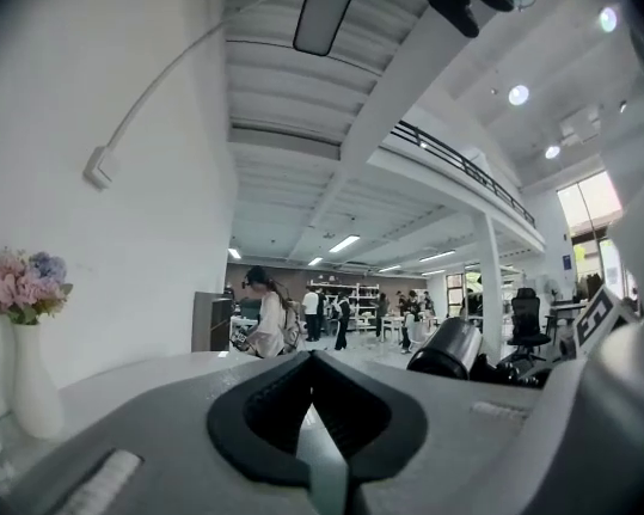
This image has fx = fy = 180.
**Question:** Which has the larger depth value, the point at 218,326 or the point at 296,282? Answer in a sentence.
**Answer:** The point at 296,282 lies farther out.

**Question:** How far away from the viewer does the point at 213,305 sit? Answer in feet. Answer in a sentence.
**Answer:** It's 4.0ft away.

**Question:** Given the point at 268,177 and the point at 347,120, return the one closer to the camera. Answer in a sentence.
**Answer:** The point at 347,120 is closest.

**Question:** Guess how far the point at 355,129 is from the lens. Answer in feet. Tell me briefly.
**Answer:** 4.7ft or so.

**Question:** Give me the range from the camera to the point at 214,215. Answer in feet. Tell me briefly.
**Answer:** Around 4.8ft.

